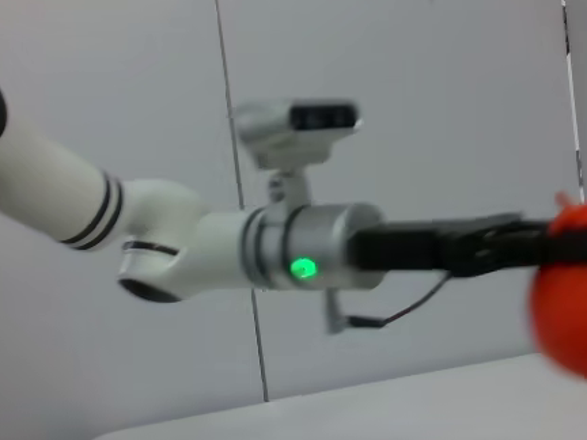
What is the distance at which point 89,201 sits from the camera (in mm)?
545

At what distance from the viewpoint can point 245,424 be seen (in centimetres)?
83.1

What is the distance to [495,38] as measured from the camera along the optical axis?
0.919m

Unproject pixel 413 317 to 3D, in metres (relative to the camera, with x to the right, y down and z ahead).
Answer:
(0.137, 0.111, 0.935)

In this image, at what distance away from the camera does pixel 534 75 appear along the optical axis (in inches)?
36.82

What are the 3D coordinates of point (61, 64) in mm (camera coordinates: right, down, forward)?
(-228, -153, 817)

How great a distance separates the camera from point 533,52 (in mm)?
932

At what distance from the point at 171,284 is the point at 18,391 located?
338mm

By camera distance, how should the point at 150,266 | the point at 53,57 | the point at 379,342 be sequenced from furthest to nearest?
the point at 379,342 → the point at 53,57 → the point at 150,266

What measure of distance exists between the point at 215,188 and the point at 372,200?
176 mm

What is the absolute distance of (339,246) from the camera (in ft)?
1.715

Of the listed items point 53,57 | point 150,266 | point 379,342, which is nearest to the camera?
point 150,266

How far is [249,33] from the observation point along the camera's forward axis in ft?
2.804

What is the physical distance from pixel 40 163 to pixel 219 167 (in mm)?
354

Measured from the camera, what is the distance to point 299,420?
0.825 m

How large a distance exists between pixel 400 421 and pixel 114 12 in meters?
0.487

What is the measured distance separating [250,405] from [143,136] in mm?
312

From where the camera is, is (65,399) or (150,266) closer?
(150,266)

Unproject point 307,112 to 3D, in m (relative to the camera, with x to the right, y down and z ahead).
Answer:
(0.009, -0.071, 0.537)

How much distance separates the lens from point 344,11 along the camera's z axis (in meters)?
0.876

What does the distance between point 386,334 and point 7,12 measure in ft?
1.704

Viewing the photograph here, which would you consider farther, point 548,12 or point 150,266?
point 548,12
